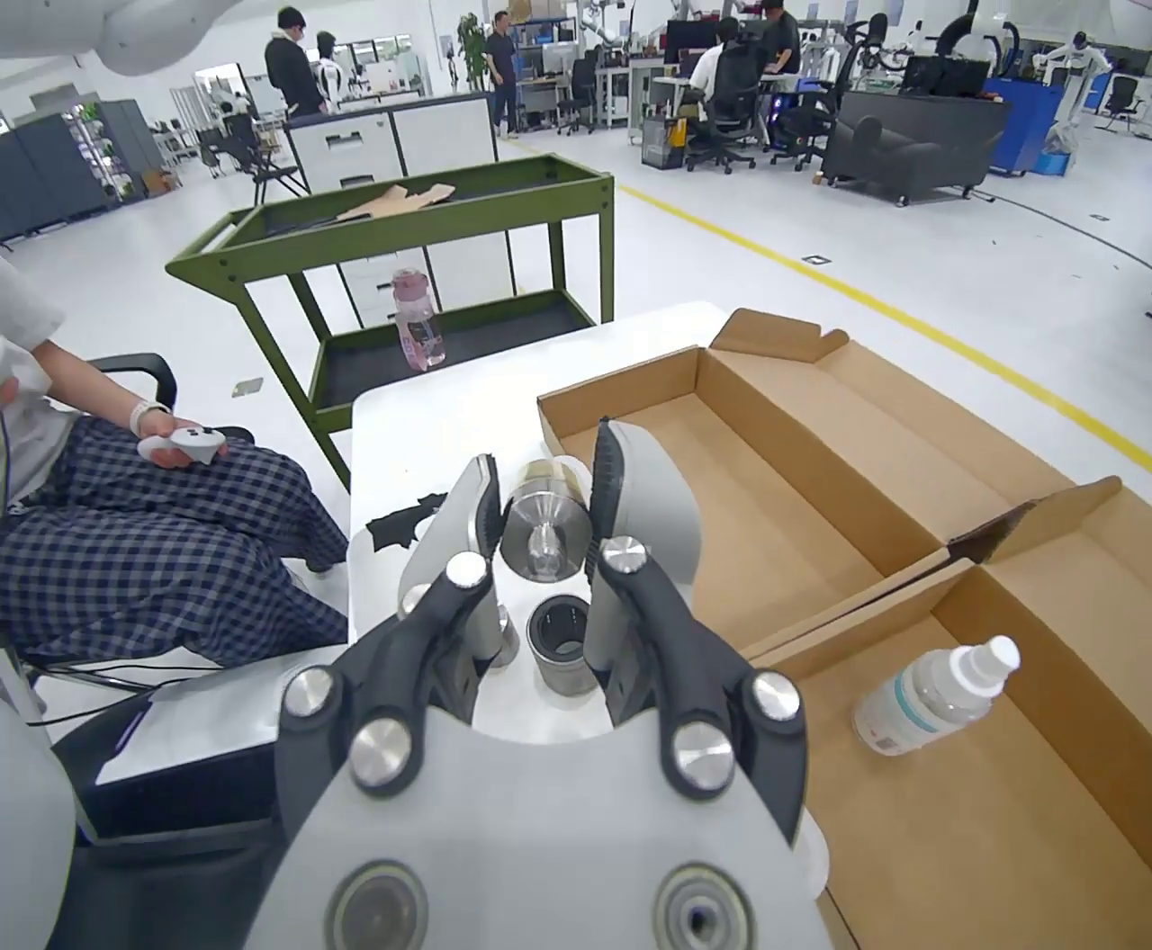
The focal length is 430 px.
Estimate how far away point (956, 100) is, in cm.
231.7
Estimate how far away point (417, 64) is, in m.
4.672
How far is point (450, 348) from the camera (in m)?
1.084
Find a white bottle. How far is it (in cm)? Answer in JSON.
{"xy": [931, 696], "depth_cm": 20.5}
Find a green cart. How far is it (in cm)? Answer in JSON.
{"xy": [405, 225], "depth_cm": 68.1}
